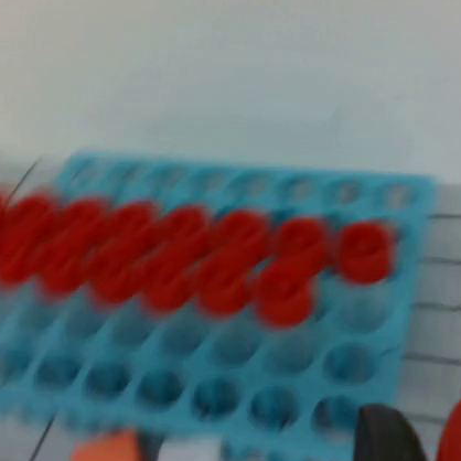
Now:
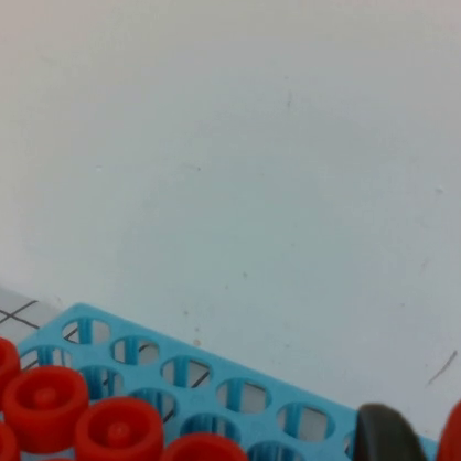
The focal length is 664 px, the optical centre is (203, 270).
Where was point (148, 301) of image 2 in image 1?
[134, 128]
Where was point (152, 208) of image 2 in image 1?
[114, 57]
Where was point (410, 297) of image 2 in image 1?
[316, 68]
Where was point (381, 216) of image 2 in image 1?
[278, 16]
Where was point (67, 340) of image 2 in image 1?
[89, 174]
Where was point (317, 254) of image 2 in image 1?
[243, 56]
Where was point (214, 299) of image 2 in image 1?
[182, 111]
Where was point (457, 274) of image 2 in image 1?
[341, 42]
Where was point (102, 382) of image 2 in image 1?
[123, 195]
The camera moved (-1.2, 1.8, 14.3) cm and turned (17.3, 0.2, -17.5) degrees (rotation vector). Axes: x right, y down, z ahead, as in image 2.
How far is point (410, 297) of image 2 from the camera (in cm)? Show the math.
Same point in image 1: (316, 68)
Lens distortion: small
With the camera's turn undone = (316, 68) rotated by (-17.3, -0.2, 17.5) degrees = (333, 312)
Shift in x = 333 - 410 = -77 px
Pixels from centre = 333 - 203 = 130 px
Depth = (focal length * move right - pixels from centre * move ahead) / shift = (664 * (-1.2) - 130 * 14.3) / (-77) = (-796.8 - 1859) / (-77) = -2655.8 / (-77) = 34.5 cm
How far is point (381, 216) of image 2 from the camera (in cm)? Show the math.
Same point in image 1: (278, 16)
Lens distortion: small
With the camera's turn undone = (278, 16) rotated by (-17.3, -0.2, 17.5) degrees = (311, 256)
Shift in x = 311 - 381 = -70 px
Pixels from centre = 311 - 203 = 108 px
Depth = (focal length * move right - pixels from centre * move ahead) / shift = (664 * (-1.2) - 108 * 14.3) / (-70) = (-796.8 - 1544.4) / (-70) = -2341.2 / (-70) = 33.4 cm
